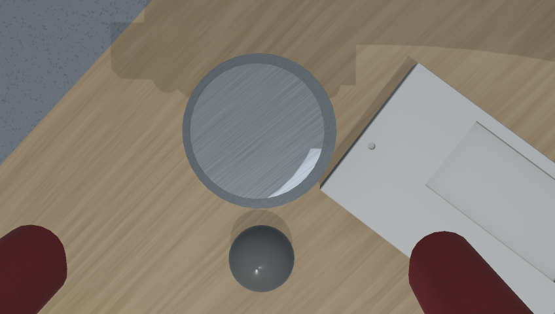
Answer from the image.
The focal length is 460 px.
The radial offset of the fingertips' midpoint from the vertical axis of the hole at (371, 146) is 50 millimetres.
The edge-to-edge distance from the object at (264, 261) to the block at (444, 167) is 34 millimetres.
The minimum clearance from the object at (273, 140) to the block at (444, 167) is 10 millimetres.
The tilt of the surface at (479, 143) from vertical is 90°.
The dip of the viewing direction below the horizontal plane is 83°.
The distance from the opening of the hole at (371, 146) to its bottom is 3 millimetres.
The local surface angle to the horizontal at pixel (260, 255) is 22°.
